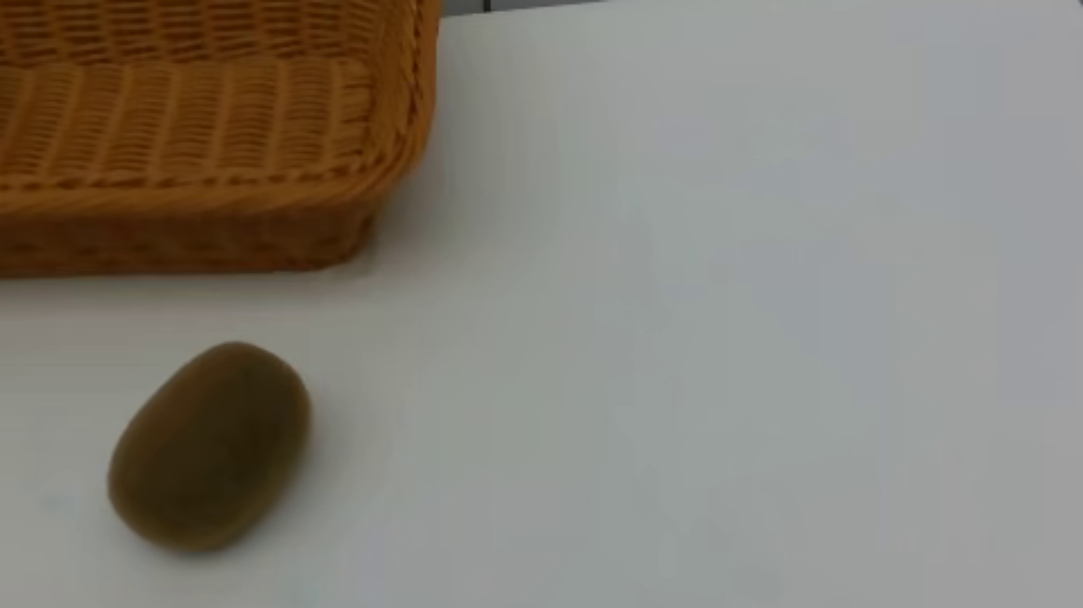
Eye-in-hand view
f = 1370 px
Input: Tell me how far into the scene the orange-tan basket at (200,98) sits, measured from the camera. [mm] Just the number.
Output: 648
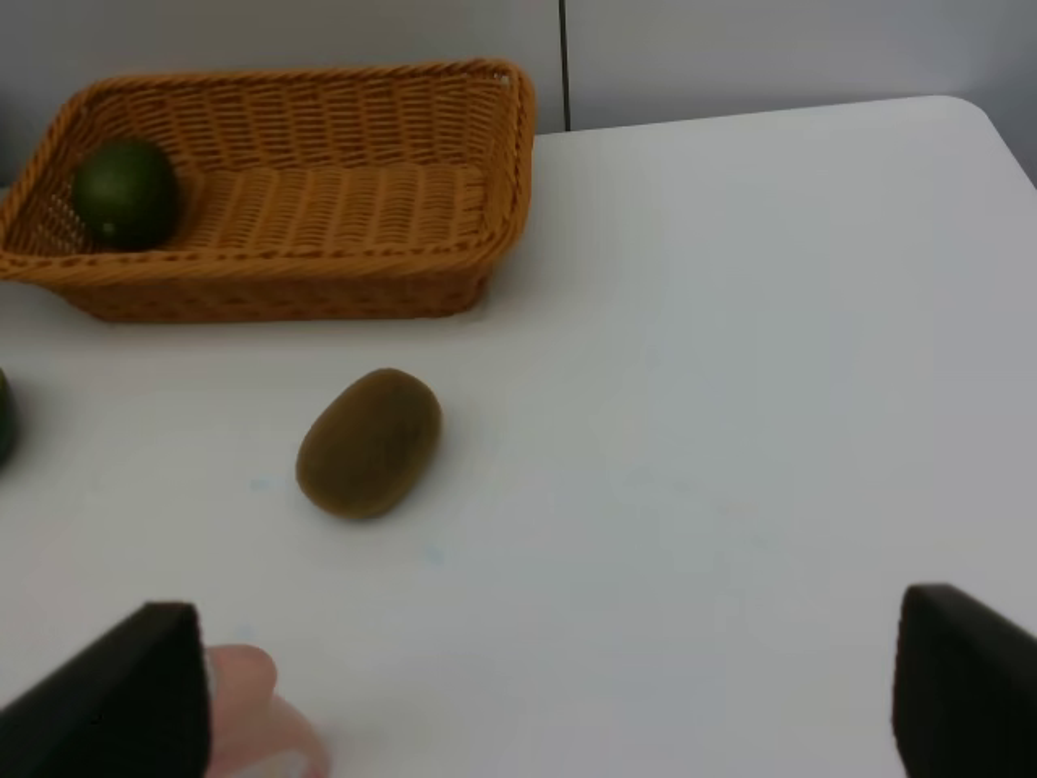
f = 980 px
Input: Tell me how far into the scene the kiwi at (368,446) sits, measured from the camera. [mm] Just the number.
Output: 454
